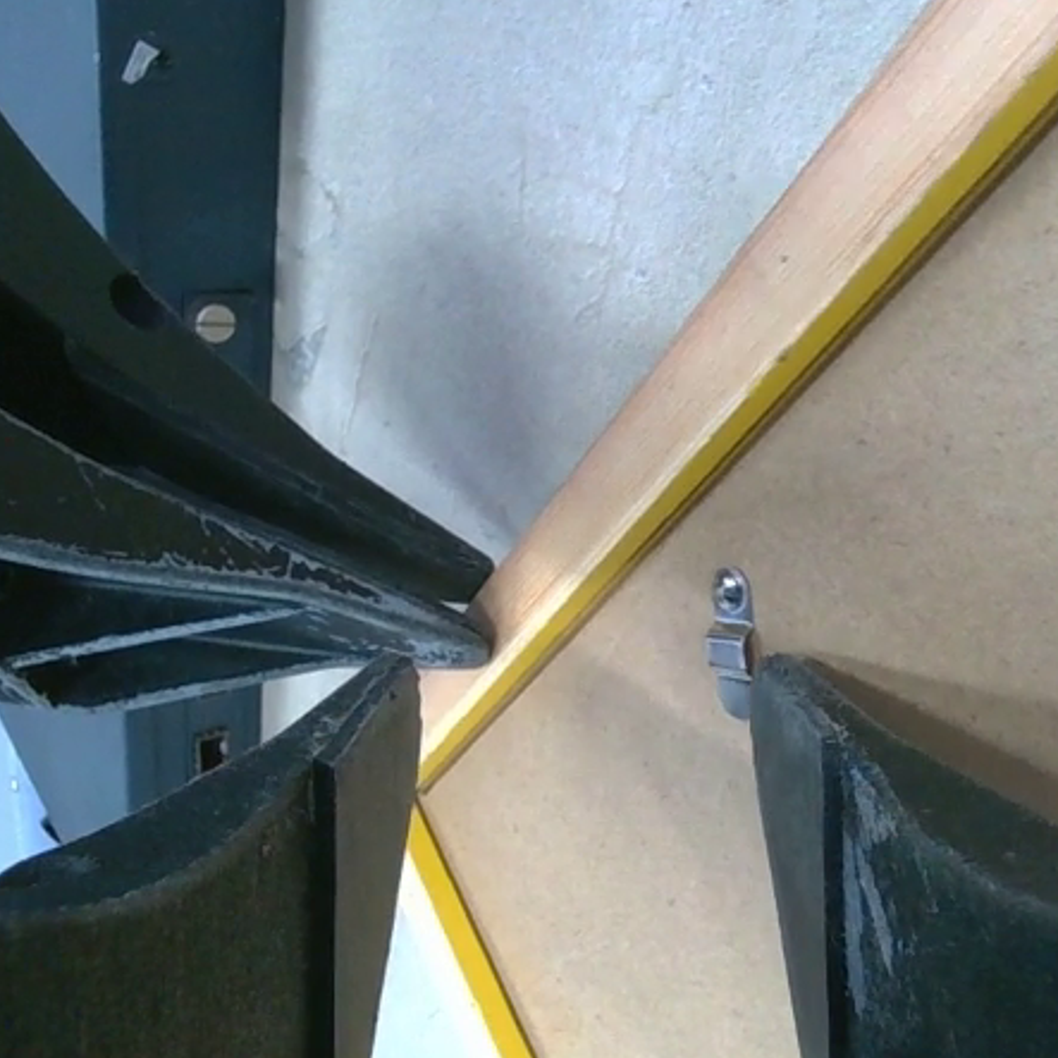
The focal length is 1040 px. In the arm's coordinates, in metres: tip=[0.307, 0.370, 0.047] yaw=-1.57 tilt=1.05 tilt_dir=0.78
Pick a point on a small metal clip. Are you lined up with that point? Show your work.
Small metal clip: at (729, 641)
Where the gripper would land if lowered straight down: (705, 643)
Gap right in the image ≈ 0.007 m
Gap up in the image ≈ 0.002 m
Image right, in the arm's axes = (cos(yaw), sin(yaw)) = (cos(-1.57), sin(-1.57)) = (0.001, -1.000)
Image up, in the arm's axes = (-sin(yaw), cos(yaw)) = (1.000, 0.001)
Move = gap right · image right + gap up · image up = 0.007 · (0.001, -1.000) + 0.002 · (1.000, 0.001) = (0.002, -0.007) m
Goal = tip + move = (0.307, 0.370) + (0.002, -0.007) = (0.309, 0.363) m
Length of the move = √(0.002² + (-0.007)²) = 0.007 m
Lined up (within 0.02 m)? 0.007 < 0.02, so yes
